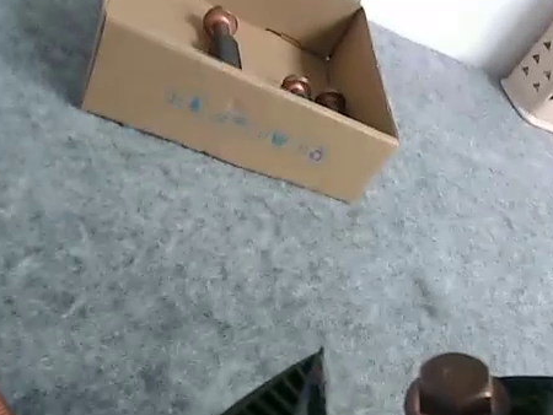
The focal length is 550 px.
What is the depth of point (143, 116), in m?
0.257
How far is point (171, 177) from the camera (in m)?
0.260
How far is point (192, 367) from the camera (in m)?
0.212
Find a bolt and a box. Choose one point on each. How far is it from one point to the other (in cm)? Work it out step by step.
Bolt: pixel (456, 403), depth ~ 10.7 cm
Box: pixel (237, 113), depth ~ 26.4 cm
Gap in the image plane ~ 13.0 cm
Depth gap = 26.4 - 10.7 = 15.7 cm
Total distance = sqrt(gap in the image plane**2 + depth gap**2) = sqrt(13.0**2 + 15.7**2) = 20.4 cm
